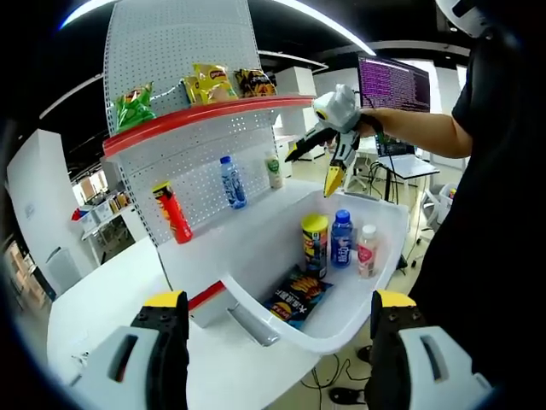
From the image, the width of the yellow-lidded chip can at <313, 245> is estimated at 63 mm.
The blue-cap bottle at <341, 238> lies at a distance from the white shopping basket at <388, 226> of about 139 mm.
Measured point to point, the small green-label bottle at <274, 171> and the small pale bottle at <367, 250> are 512 mm apart.
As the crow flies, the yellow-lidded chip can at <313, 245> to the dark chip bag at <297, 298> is 148 mm.
